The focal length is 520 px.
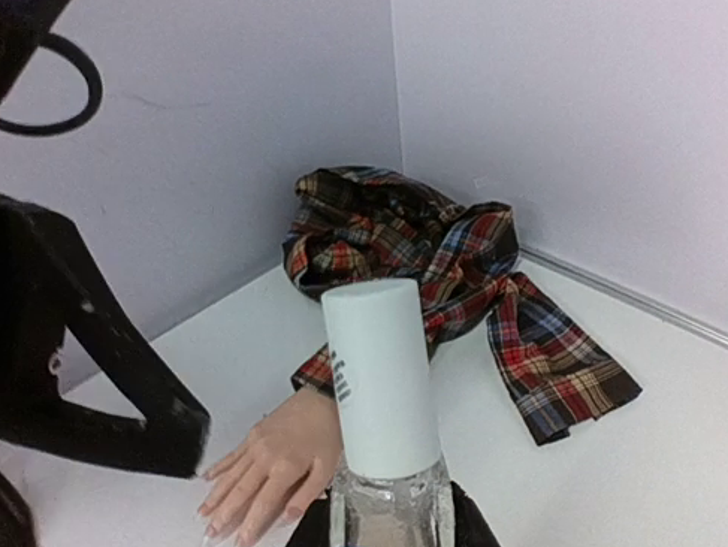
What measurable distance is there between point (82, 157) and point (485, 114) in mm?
523

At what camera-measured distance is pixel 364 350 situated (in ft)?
0.25

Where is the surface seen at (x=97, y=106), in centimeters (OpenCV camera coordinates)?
(-29.5, -17.9, 49.6)

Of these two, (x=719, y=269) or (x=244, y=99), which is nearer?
(x=719, y=269)

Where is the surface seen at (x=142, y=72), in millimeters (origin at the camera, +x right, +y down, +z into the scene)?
(-252, -223, 514)

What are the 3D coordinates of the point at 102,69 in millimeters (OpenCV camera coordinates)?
(-288, -218, 482)

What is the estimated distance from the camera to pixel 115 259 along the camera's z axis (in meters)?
0.58

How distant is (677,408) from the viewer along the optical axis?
0.45 meters

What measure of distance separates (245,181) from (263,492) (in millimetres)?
411

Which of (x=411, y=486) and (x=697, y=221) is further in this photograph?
(x=697, y=221)

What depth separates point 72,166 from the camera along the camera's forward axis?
502mm

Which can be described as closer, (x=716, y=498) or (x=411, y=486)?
(x=411, y=486)

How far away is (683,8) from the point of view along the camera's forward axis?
0.41 meters

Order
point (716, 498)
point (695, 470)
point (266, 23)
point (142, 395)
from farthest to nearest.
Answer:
point (266, 23) → point (695, 470) → point (716, 498) → point (142, 395)

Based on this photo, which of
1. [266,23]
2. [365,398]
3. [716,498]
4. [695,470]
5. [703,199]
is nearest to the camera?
[365,398]

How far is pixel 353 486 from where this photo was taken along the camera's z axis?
0.08m

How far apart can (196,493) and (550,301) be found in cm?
44.8

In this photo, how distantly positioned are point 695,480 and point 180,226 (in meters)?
0.64

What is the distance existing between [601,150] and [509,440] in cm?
36.1

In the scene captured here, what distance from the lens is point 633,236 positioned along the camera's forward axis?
589 millimetres

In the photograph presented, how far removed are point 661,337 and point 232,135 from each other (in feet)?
1.92

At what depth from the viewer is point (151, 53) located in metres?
0.51

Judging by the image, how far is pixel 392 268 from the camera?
0.62m
